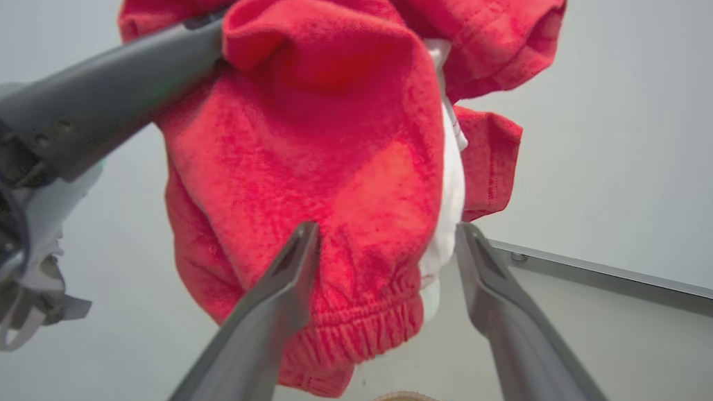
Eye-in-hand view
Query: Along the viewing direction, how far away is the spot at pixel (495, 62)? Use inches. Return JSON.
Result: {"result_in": 4.5}
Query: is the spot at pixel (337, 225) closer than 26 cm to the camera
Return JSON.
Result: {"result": true}
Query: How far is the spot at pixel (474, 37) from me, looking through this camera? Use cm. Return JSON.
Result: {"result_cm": 11.1}
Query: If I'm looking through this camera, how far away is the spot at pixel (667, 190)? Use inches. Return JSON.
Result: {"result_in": 19.0}
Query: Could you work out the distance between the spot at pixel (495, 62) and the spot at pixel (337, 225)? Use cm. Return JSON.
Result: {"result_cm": 7.7}
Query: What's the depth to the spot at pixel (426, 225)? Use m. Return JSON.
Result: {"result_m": 0.105}
